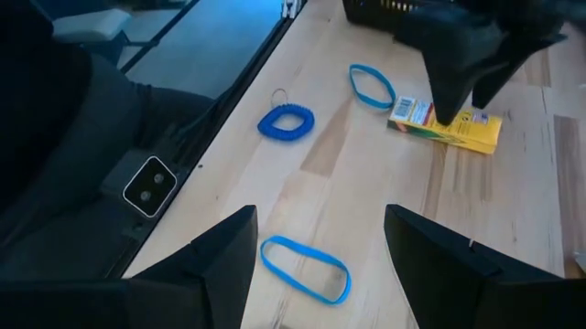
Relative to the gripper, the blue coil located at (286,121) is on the left.
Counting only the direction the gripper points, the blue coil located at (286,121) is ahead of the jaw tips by 219 millimeters.
